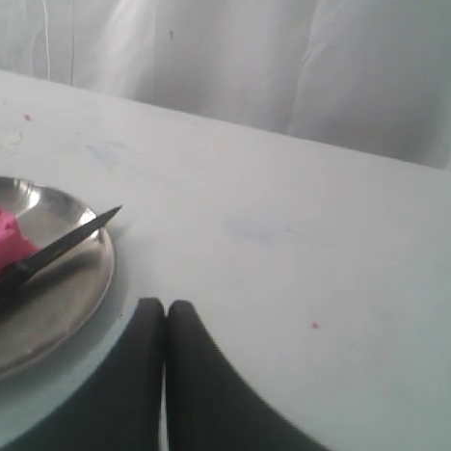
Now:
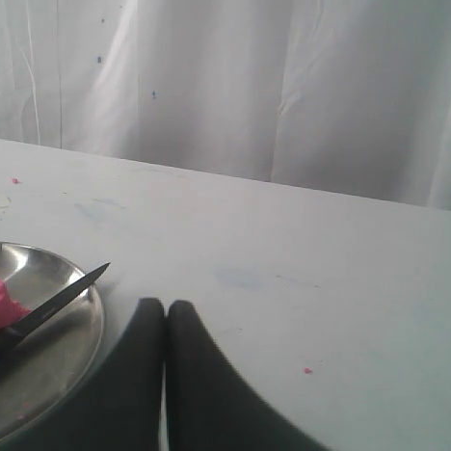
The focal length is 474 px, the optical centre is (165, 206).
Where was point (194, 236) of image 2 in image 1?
[207, 185]
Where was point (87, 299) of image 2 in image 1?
[97, 240]
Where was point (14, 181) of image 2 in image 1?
[26, 118]
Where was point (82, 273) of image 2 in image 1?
[93, 214]
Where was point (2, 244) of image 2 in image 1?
[14, 180]
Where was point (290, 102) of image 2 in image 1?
[316, 52]
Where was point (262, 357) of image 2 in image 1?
[270, 308]
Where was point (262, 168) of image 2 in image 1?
[280, 120]
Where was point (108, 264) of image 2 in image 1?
[120, 207]
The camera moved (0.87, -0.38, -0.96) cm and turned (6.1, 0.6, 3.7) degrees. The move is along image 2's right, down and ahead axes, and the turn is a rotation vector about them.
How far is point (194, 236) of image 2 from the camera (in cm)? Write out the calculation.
In image 1: (207, 185)
Lens distortion: small
Without the rotation = (207, 185) rotated by (-6.1, -0.6, -3.7) degrees = (202, 233)
Parallax in x = 202 − 194 = 8 px, too small to triangulate
Depth by eye ≈ 54.9 cm
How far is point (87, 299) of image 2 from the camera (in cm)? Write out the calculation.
In image 1: (97, 240)
Lens distortion: small
Without the rotation = (97, 240) rotated by (-6.1, -0.6, -3.7) degrees = (95, 296)
Parallax in x = 95 − 87 = 8 px, too small to triangulate
Depth by eye ≈ 42.4 cm
